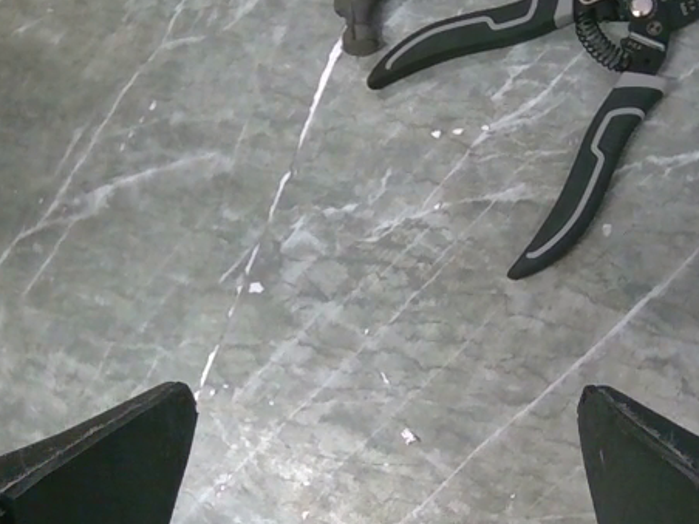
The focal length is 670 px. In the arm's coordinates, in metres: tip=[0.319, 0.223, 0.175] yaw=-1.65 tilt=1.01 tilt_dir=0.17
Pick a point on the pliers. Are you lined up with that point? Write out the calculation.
Pliers: at (593, 40)
Where the gripper would land if it went straight down: (530, 389)
Gap right in the image ≈ 0.032 m
Gap up in the image ≈ 0.154 m
Image right, in the arm's axes = (cos(yaw), sin(yaw)) = (cos(-1.65), sin(-1.65)) = (-0.079, -0.997)
Image up, in the arm's axes = (-sin(yaw), cos(yaw)) = (0.997, -0.079)
Move = gap right · image right + gap up · image up = 0.032 · (-0.079, -0.997) + 0.154 · (0.997, -0.079) = (0.151, -0.044) m
Goal = tip + move = (0.319, 0.223) + (0.151, -0.044) = (0.470, 0.179) m
Distance to move = √(0.151² + (-0.044)²) = 0.157 m
Lined up (within 0.02 m)? 0.157 ≥ 0.02, so no
